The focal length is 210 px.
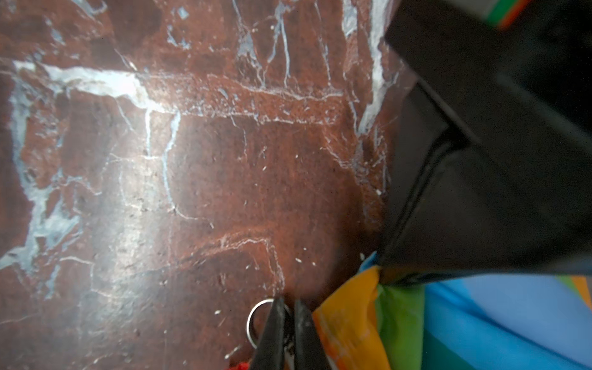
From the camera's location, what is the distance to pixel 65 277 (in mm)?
81

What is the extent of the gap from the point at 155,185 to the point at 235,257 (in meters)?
0.04

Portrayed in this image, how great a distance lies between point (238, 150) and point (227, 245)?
0.130 feet

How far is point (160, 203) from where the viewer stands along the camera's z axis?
88 mm

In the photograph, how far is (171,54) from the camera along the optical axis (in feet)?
0.29

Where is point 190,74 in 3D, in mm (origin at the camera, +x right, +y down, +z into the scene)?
(-46, -45, 91)

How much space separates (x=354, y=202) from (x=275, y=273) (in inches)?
1.92

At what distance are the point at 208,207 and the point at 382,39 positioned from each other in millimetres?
114

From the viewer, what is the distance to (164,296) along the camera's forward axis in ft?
0.29

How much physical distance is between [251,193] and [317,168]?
0.03 m

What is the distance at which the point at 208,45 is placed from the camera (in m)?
0.09

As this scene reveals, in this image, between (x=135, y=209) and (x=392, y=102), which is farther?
(x=392, y=102)

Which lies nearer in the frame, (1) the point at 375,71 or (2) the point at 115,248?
(2) the point at 115,248

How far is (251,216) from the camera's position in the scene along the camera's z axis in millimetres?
96

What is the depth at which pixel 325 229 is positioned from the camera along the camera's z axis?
0.10m

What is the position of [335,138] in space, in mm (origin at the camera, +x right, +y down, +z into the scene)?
(19, -21, 104)

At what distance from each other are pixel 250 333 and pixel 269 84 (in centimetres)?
10.6

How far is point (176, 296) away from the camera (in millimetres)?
89

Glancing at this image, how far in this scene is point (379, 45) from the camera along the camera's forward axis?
0.357 feet

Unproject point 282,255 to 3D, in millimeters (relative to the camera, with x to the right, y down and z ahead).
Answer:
(-7, 31, 98)
